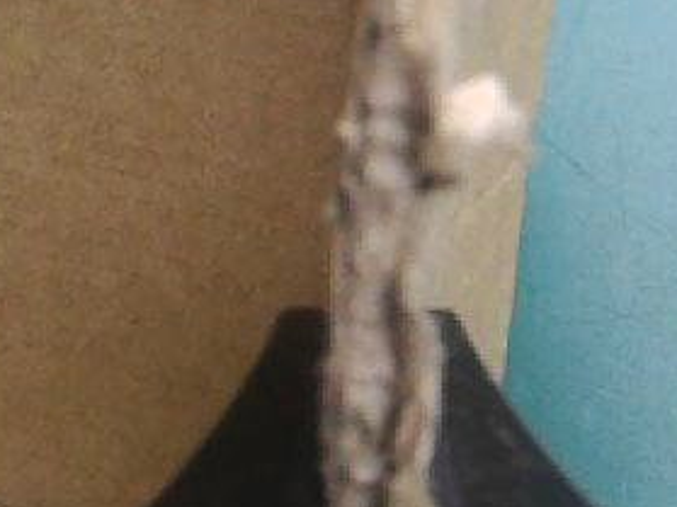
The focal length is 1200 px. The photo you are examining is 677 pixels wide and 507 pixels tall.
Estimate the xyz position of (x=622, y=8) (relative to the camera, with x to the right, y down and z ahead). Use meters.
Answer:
(0.093, -0.080, 0.386)

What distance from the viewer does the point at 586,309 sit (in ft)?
1.24

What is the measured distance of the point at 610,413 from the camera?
1.228ft

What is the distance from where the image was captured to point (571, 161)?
382 millimetres

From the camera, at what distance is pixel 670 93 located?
0.38 metres

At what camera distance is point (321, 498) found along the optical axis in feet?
0.29

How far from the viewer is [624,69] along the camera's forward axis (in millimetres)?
384

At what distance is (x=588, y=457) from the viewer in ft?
1.23

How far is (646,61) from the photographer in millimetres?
383

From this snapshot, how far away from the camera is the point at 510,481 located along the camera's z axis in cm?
8.9

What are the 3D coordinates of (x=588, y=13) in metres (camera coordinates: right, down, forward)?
(0.082, -0.079, 0.388)
